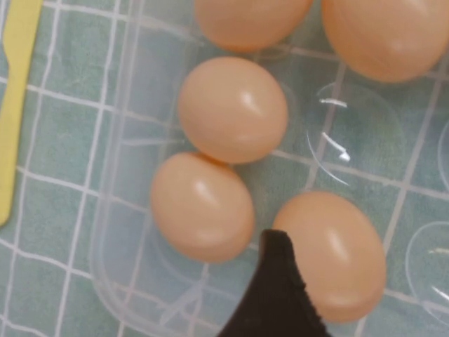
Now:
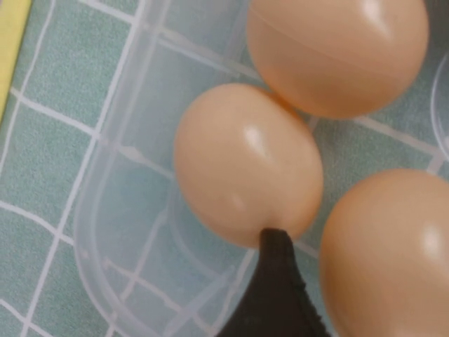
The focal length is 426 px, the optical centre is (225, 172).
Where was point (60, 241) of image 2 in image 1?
[71, 274]
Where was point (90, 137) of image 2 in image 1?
[81, 192]
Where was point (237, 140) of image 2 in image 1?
[175, 180]
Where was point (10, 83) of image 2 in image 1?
[16, 163]
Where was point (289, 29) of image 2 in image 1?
[191, 109]
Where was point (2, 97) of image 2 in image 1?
[11, 174]
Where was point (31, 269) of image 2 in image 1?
[53, 300]
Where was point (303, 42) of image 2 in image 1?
[201, 116]
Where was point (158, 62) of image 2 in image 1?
[121, 132]
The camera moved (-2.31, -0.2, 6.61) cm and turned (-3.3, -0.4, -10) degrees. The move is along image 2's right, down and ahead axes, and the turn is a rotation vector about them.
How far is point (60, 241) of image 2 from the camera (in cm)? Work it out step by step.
Same point in image 1: (71, 274)
Lens distortion: small
Corrected for the turn = (71, 274) rotated by (3.3, 0.4, 10) degrees = (63, 221)
Shift in y = 221 - 241 = -20 px
Pixels from centre = 221 - 172 = 49 px
Depth = (focal length * move down - pixels from centre * move ahead) / shift = (426 * (-0.2) - 49 * 6.61) / (-20) = (-85.2 - 323.89) / (-20) = -409.09 / (-20) = 20.5 cm
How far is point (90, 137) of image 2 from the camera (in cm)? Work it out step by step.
Same point in image 1: (81, 192)
Lens distortion: small
Corrected for the turn = (81, 192) rotated by (3.3, 0.4, 10) degrees = (85, 143)
Shift in y = 143 - 137 = 6 px, too small to triangulate
Estimated depth: about 18.3 cm
